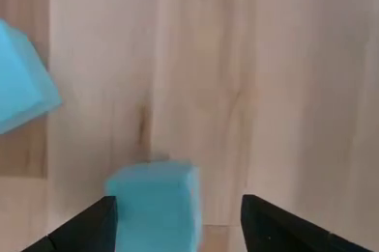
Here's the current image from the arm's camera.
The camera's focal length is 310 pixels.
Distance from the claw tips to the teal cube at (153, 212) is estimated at 1.1 centimetres.
